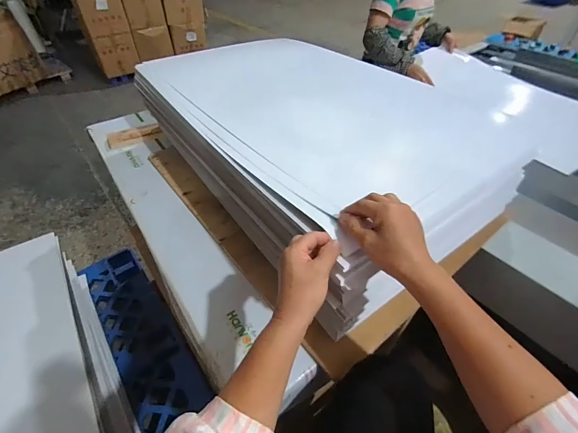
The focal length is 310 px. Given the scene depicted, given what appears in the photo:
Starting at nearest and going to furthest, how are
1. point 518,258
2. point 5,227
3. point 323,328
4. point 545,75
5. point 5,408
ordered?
point 323,328
point 518,258
point 5,408
point 545,75
point 5,227

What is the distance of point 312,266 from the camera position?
34.6 cm

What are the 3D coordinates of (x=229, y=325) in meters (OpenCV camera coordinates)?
(-0.105, 0.192, 0.540)

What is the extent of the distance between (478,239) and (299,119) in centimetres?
51.3

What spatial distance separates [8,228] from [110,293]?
924 mm

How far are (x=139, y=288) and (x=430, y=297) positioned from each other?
136.6 cm

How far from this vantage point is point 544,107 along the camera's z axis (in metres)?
1.273

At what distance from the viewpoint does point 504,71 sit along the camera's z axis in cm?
138.2

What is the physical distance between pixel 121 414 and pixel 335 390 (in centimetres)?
75.2

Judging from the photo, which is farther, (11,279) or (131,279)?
(131,279)

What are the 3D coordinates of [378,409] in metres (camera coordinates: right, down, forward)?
(0.125, 0.270, 0.427)

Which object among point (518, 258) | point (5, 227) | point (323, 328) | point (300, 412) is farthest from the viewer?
point (5, 227)

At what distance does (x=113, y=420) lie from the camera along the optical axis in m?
0.831

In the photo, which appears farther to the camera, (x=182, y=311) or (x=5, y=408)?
(x=5, y=408)

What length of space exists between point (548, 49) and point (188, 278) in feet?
6.613

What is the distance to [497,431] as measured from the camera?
288mm

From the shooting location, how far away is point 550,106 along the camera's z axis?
4.120 feet

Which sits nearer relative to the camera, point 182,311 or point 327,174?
point 182,311

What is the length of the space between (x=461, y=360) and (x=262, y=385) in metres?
0.205

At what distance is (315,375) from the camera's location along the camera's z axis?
49.4 centimetres

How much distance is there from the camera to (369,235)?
354 mm

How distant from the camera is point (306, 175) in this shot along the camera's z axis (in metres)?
0.665

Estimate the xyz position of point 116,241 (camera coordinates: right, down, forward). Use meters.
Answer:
(-0.966, 0.141, 1.720)
